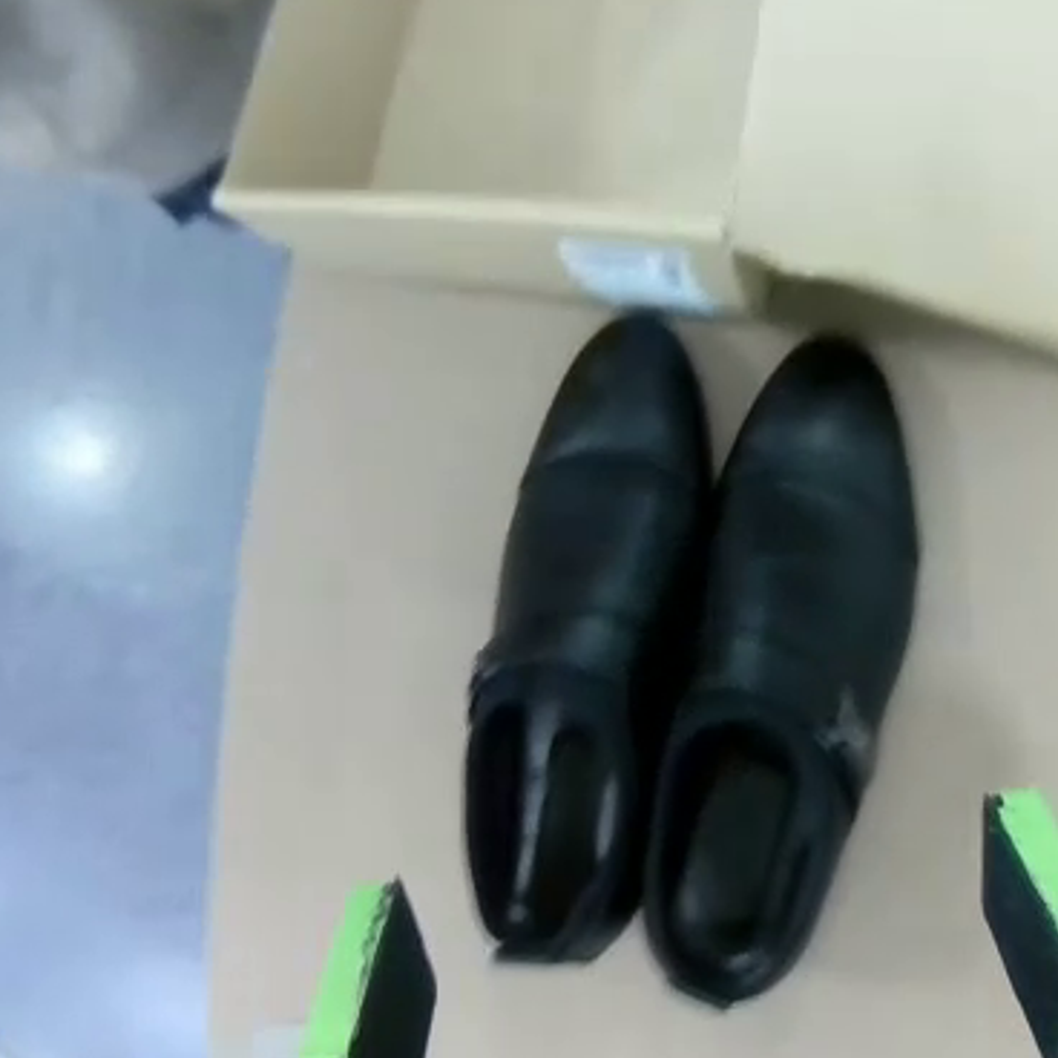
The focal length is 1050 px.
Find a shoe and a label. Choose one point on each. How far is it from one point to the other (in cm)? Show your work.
Shoe: at (815, 541), depth ≈ 39.5 cm
Label: at (631, 274), depth ≈ 39.8 cm
Gap across the image ≈ 12.5 cm
Depth gap = 39.8 − 39.5 = 0.3 cm
Distance = √(gap across the image² + depth gap²) = √(12.5² + 0.3²) = 12.5 cm
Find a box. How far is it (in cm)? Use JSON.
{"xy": [625, 64], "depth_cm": 47.8}
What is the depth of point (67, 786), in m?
1.65
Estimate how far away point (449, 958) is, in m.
0.48
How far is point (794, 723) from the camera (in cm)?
35.3
